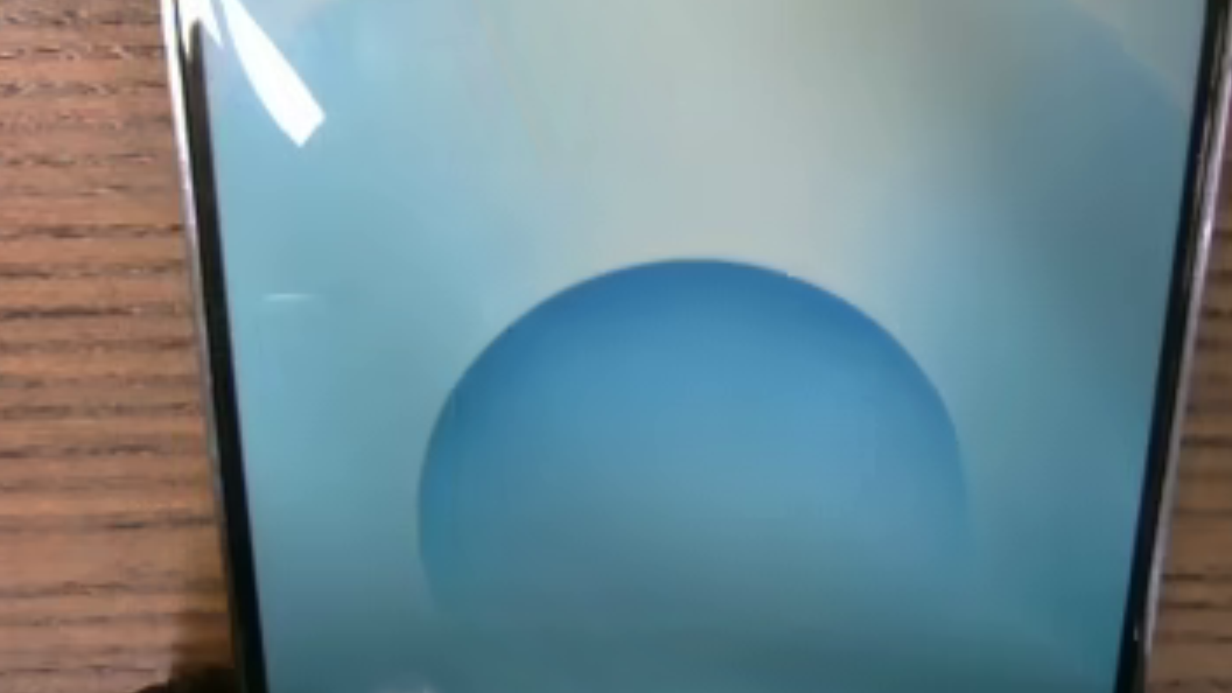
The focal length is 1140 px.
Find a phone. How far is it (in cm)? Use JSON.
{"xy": [701, 152], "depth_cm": 7.6}
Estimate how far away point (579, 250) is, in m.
0.078
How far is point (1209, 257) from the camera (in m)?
0.088
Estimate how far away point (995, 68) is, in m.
0.076
